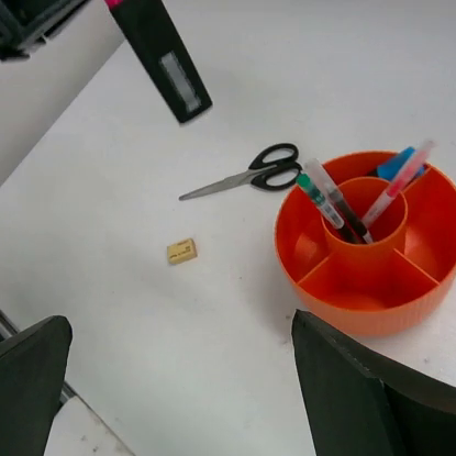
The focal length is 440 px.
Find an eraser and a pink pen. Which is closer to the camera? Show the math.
Eraser: at (182, 252), depth ≈ 51.2 cm
Pink pen: at (409, 169), depth ≈ 30.0 cm
Comparison: 30.0 < 51.2
Answer: pink pen
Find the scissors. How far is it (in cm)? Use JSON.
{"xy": [263, 169], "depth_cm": 52.2}
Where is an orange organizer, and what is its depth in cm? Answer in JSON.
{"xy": [377, 288], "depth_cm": 37.9}
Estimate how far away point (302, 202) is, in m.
0.402
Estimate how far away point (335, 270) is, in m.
0.374
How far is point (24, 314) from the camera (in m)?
0.580
